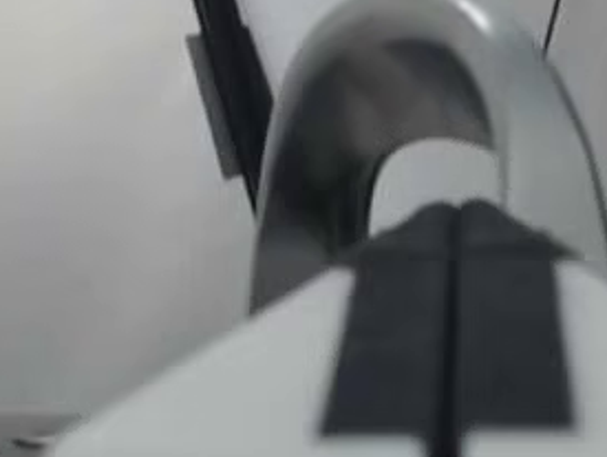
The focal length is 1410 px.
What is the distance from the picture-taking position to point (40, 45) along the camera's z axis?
850mm

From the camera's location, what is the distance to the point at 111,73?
85.9 centimetres

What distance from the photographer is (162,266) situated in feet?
2.83

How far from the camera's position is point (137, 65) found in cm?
86.2

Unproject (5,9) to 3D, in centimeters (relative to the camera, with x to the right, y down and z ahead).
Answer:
(-17.4, -12.8, 84.6)

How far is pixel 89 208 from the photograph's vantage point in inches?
33.58

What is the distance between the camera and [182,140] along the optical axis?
2.843ft

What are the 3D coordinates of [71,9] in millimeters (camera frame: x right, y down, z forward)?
(-137, -130, 855)

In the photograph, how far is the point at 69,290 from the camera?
0.85 metres

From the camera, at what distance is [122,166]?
858 mm

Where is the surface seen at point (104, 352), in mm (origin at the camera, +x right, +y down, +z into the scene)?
(-118, 74, 854)

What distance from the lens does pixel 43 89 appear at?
0.85 metres
